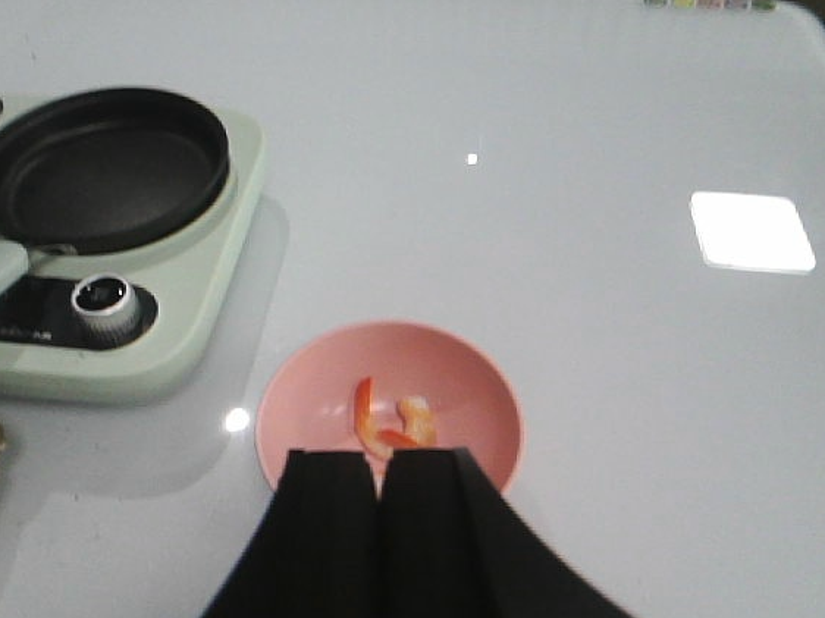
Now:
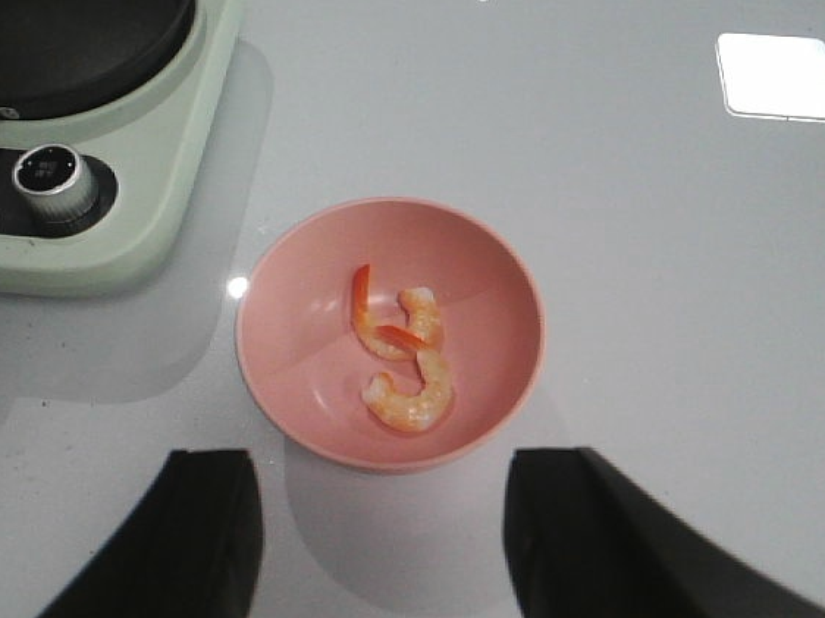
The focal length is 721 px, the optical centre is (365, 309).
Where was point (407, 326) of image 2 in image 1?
[404, 431]
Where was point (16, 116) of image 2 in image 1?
[74, 252]
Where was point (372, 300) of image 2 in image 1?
[373, 407]
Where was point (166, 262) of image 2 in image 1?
[191, 376]
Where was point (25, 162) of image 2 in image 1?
[84, 288]
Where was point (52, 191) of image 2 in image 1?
[103, 312]
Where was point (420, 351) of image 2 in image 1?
hidden
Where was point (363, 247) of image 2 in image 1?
[365, 362]
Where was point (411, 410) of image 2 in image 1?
hidden
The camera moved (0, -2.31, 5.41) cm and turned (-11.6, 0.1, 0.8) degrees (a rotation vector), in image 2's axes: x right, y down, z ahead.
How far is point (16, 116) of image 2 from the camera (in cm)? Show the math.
Same point in image 1: (74, 252)
Lens distortion: small
Corrected for the turn = (74, 252) rotated by (11.6, -0.1, -0.8) degrees = (60, 105)
Shift in x = 60 − 16 = 44 px
Pixels from centre = 60 − 365 = -305 px
Depth = (focal length × move right − pixels from centre × move ahead) ÷ shift = (721 × 0 − (-305) × 5.41) ÷ 44 = (0 − (-1650.05)) ÷ 44 = 1650.05 ÷ 44 = 37.5 cm
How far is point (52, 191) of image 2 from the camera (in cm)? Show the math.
Same point in image 1: (103, 312)
Lens distortion: small
Corrected for the turn = (103, 312) rotated by (11.6, -0.1, -0.8) degrees = (95, 168)
Shift in x = 95 − 52 = 43 px
Pixels from centre = 95 − 365 = -270 px
Depth = (focal length × move right − pixels from centre × move ahead) ÷ shift = (721 × 0 − (-270) × 5.41) ÷ 43 = (0 − (-1460.7)) ÷ 43 = 1460.7 ÷ 43 = 34.0 cm
